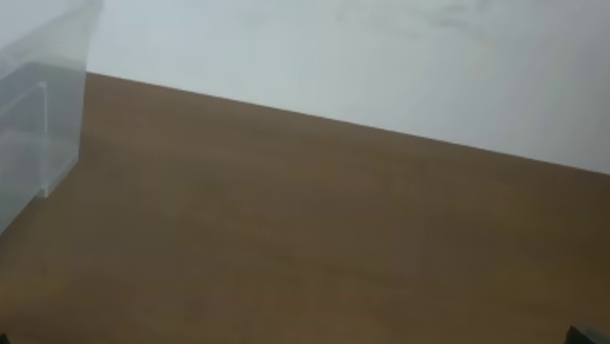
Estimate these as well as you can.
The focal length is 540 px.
> Which lies at the greater depth: the spot at pixel [90, 176] or the spot at pixel [74, 19]?
The spot at pixel [90, 176]
> Can you tell how far the spot at pixel [137, 59] is from the camera?
61 cm
> Camera distance of the spot at pixel [160, 64]?
61 cm
